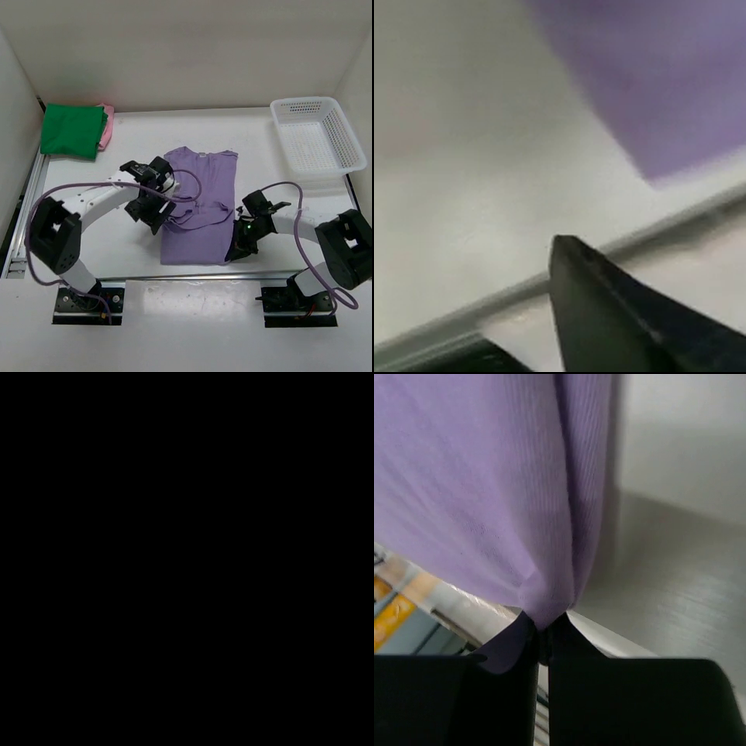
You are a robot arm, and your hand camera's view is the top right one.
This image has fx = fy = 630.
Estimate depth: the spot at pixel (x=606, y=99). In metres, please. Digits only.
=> 0.208
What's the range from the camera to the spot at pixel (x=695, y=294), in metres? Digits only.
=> 0.300
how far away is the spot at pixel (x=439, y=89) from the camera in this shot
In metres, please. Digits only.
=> 0.192
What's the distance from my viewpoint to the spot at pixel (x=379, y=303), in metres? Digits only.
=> 0.274
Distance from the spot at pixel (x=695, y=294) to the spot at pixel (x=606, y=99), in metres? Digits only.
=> 0.127
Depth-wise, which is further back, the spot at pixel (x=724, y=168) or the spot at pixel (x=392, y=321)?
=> spot at pixel (x=392, y=321)
